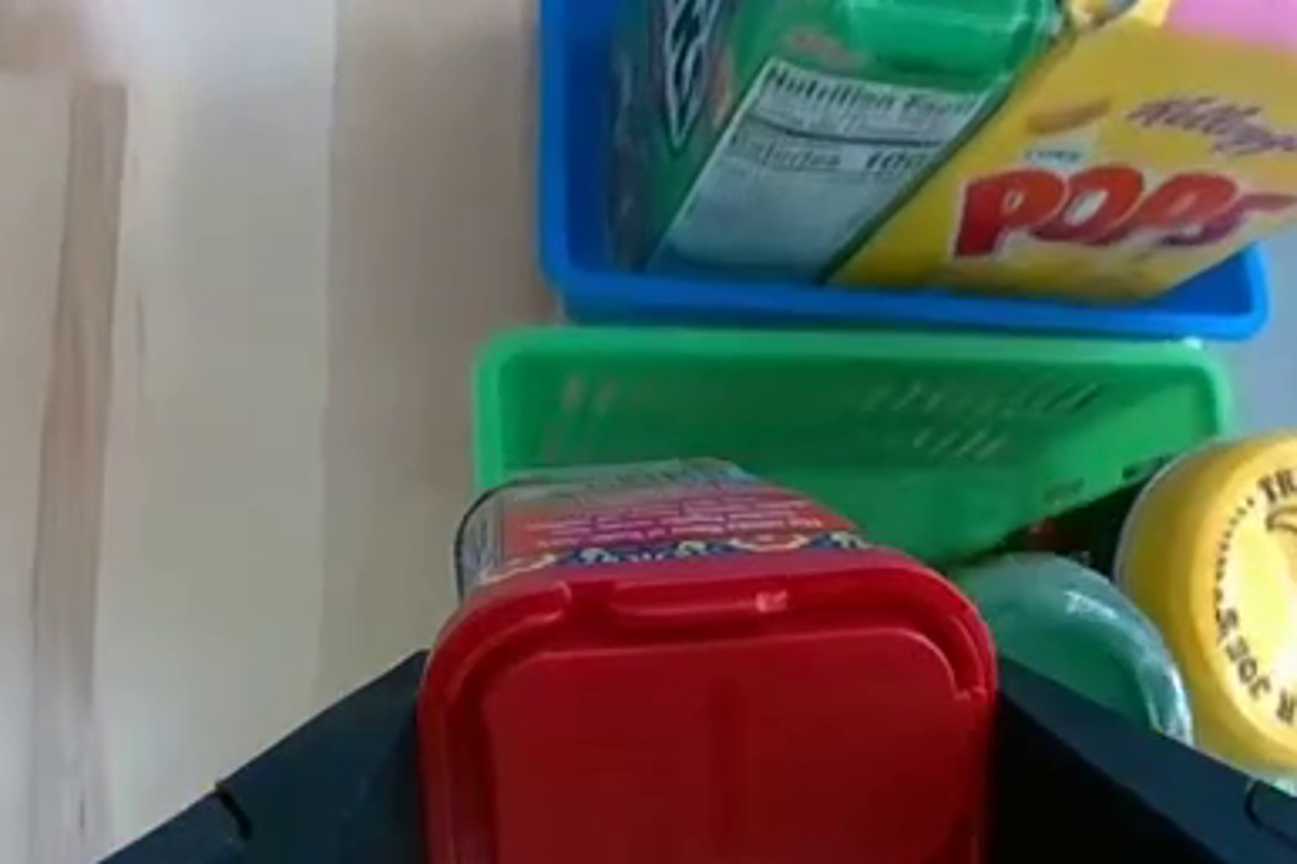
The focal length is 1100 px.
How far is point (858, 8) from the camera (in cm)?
14.3
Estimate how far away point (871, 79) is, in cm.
15.4
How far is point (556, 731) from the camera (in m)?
0.08
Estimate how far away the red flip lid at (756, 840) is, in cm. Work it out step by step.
Physical size: about 4.3 cm
Opposite edges: (431, 840), (976, 840)
Apparent size = 976 - 431 = 545 px
Distance from the camera = focal length * physical size / apparent size = 1100 * 4.3 / 545 = 8.7 cm
